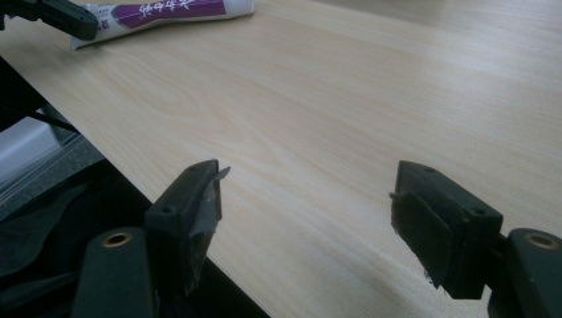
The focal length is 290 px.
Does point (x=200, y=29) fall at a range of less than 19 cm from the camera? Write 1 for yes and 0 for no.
0
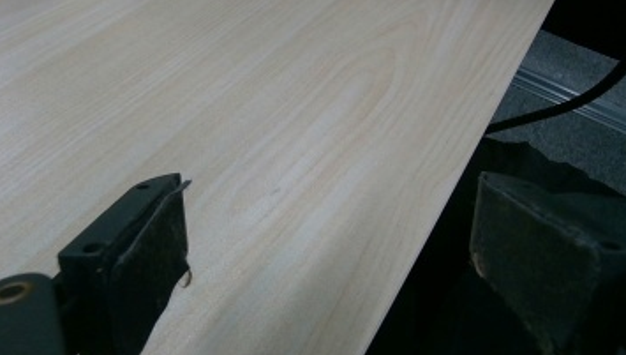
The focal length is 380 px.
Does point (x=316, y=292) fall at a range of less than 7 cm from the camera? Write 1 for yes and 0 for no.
0
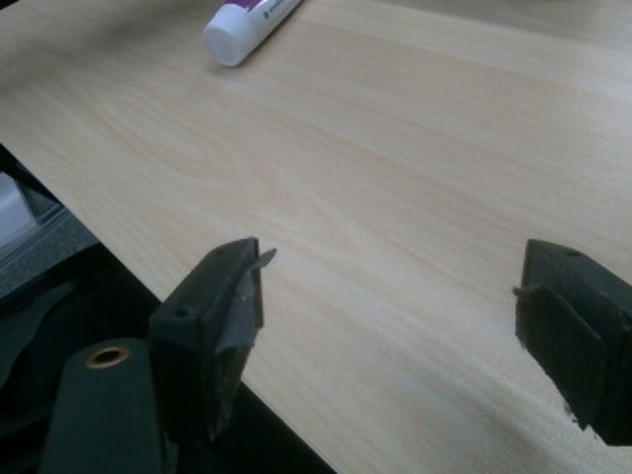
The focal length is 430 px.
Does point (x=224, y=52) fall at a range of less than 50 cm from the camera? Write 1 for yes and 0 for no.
1
